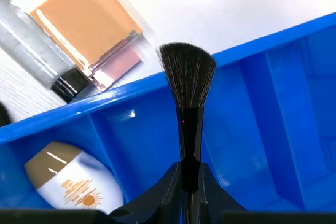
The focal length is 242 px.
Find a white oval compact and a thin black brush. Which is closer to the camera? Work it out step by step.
White oval compact: pixel (69, 175), depth ≈ 21.8 cm
Thin black brush: pixel (187, 83), depth ≈ 12.1 cm
Compare the depths: 12.1 < 21.8
Closer: thin black brush
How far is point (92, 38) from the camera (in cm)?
21.5
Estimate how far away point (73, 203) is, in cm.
22.7
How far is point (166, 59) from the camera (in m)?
0.120
